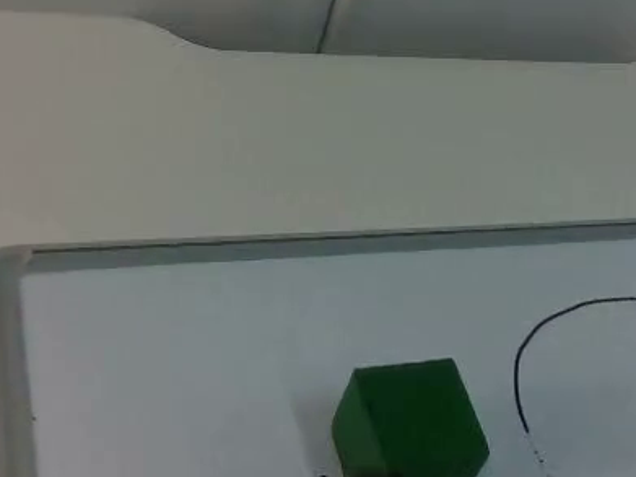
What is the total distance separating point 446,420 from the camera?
42.2 centimetres

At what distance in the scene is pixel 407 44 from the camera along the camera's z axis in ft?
2.450

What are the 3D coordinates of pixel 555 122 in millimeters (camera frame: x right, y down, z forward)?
(167, -81, 695)

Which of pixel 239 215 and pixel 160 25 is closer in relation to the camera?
pixel 239 215

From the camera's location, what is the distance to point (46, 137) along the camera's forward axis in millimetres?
561

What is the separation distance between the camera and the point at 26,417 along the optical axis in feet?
1.443

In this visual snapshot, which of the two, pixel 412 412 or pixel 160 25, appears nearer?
pixel 412 412

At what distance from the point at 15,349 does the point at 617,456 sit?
0.972 feet

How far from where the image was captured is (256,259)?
53.1cm

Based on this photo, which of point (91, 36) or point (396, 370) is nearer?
point (396, 370)

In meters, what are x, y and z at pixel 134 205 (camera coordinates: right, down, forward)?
(-0.098, -0.017, 0.541)

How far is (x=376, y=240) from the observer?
22.11 inches

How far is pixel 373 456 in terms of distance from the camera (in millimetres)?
412

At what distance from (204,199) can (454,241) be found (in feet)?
0.478

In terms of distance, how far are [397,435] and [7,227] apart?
228 millimetres

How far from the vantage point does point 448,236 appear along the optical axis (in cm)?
57.9

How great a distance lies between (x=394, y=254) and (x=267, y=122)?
123 mm

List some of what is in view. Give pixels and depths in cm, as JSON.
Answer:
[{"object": "green cube", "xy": [410, 435], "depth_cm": 41.3}]
